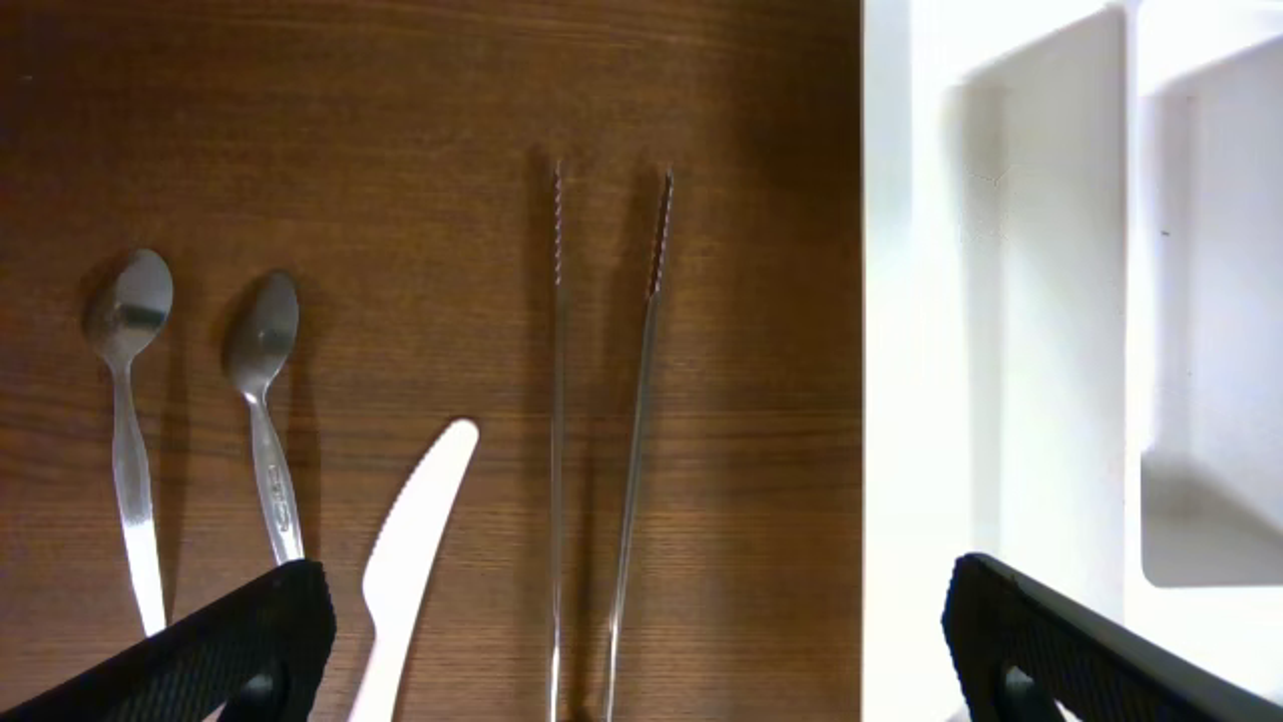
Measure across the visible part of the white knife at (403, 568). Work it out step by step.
True size ≈ 2.1 cm
Endpoints: (371, 559), (427, 576)
Size in pixels = √((427 - 371)² + (576 - 559)²) = 59 px
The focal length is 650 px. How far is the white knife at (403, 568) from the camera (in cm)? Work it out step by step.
Depth = focal length × true size / size in pixels = 650 × 2.1 / 59 = 23.1 cm
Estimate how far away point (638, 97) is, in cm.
24.8
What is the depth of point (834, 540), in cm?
25.3
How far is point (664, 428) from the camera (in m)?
0.25
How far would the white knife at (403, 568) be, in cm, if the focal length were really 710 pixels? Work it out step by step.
Depth = focal length × true size / size in pixels = 710 × 2.1 / 59 = 25.3 cm
